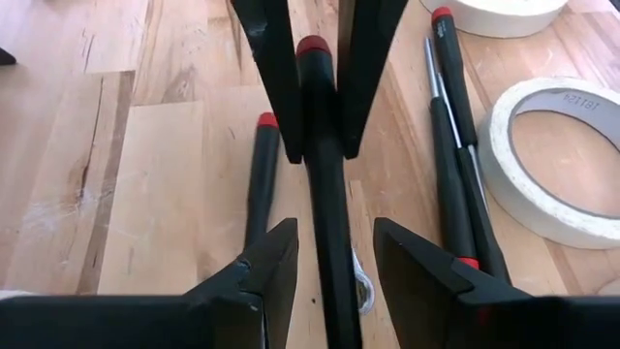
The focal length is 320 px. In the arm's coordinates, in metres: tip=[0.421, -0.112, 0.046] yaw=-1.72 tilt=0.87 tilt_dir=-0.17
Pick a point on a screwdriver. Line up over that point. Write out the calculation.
Screwdriver: pixel (457, 237)
Spot straight below the gripper: (341, 232)
Offset right in the picture ≈ 0.059 m
Offset up in the picture ≈ 0.011 m
Picture right, in the arm's axes = (cos(yaw), sin(yaw)) = (cos(-1.72), sin(-1.72)) = (-0.149, -0.989)
Picture up, in the arm's axes = (-sin(yaw), cos(yaw)) = (0.989, -0.149)
Move = offset right × picture right + offset up × picture up = 0.059 × (-0.149, -0.989) + 0.011 × (0.989, -0.149) = (0.002, -0.060) m
Target = tip + move = (0.421, -0.112) + (0.002, -0.060) = (0.423, -0.172) m
Distance to move = √(0.002² + (-0.060)²) = 0.060 m
Lined up to begin with (within 0.02 m)? 0.060 ≥ 0.02, so no
